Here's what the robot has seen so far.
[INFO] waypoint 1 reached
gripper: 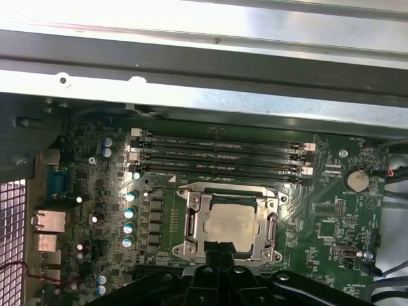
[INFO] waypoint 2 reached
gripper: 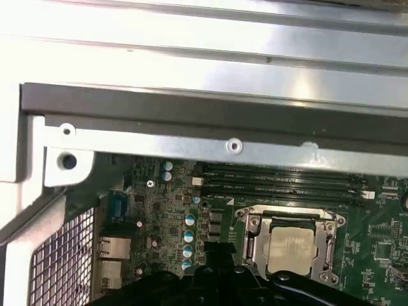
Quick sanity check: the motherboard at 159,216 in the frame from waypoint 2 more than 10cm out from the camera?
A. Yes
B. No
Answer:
A
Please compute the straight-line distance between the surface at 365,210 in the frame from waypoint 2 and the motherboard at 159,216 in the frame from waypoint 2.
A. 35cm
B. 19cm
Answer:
B
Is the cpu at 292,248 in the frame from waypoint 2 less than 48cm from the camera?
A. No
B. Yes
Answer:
B
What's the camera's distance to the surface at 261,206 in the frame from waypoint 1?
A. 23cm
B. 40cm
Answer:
A
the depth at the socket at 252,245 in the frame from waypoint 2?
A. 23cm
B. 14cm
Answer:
A
